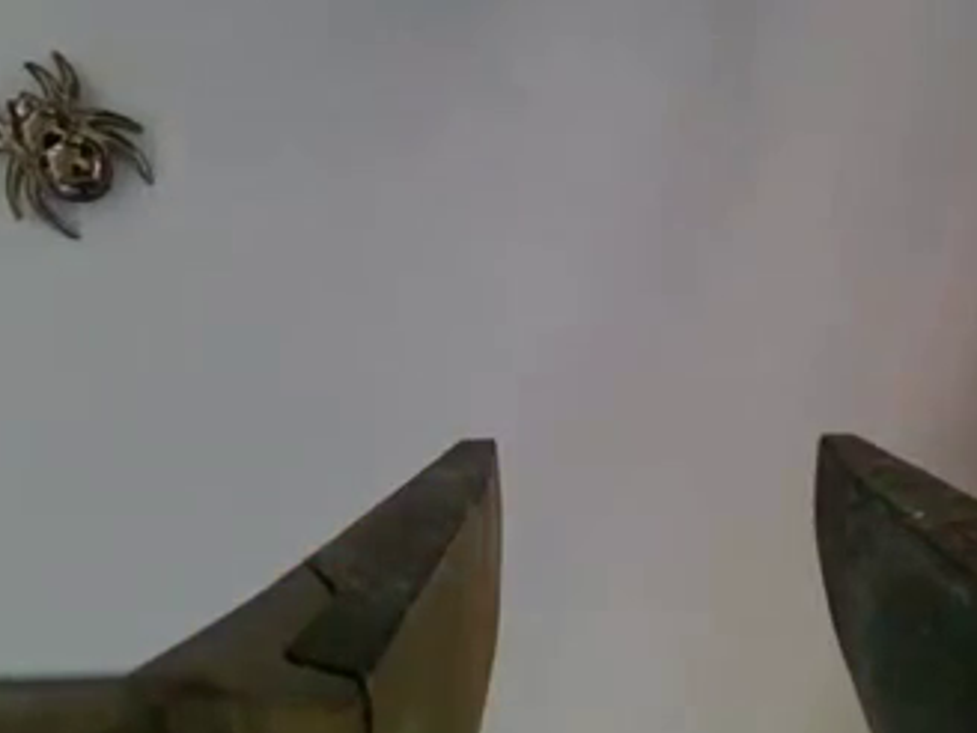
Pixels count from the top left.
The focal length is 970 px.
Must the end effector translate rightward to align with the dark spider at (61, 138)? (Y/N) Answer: N
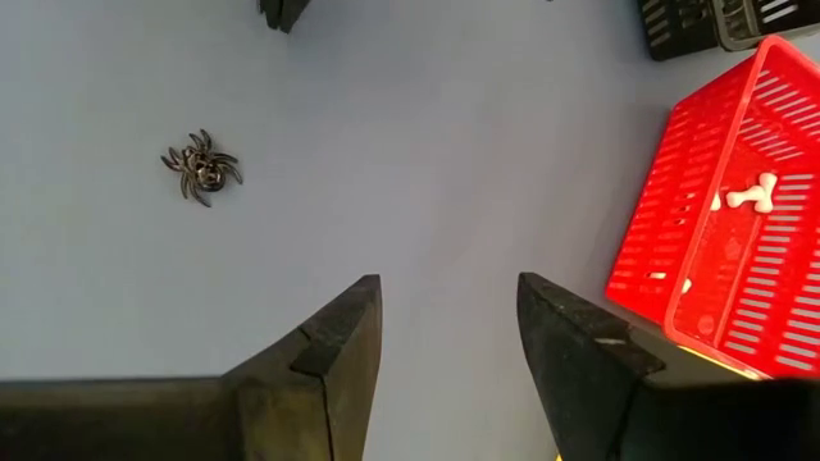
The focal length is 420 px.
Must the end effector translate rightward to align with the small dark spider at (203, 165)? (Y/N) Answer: N
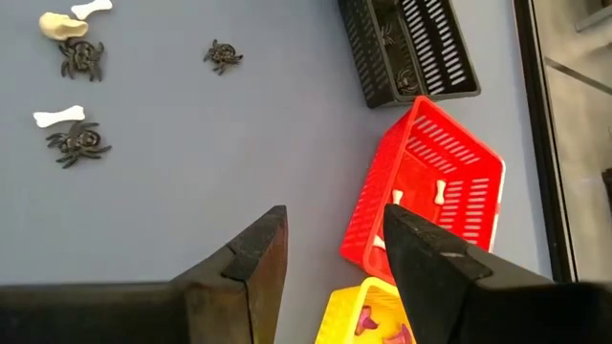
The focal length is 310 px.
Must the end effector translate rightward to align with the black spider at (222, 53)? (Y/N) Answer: N
